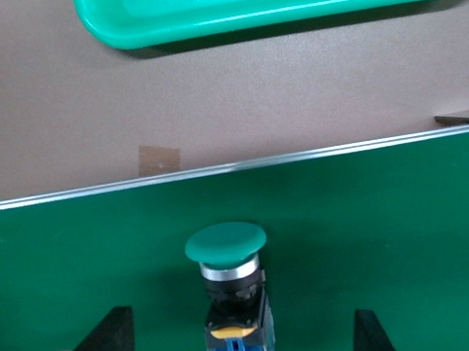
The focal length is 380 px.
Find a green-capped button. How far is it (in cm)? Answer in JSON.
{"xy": [221, 246], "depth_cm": 17.7}
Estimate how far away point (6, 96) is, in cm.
25.9
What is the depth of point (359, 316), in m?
0.141
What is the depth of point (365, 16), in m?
0.237
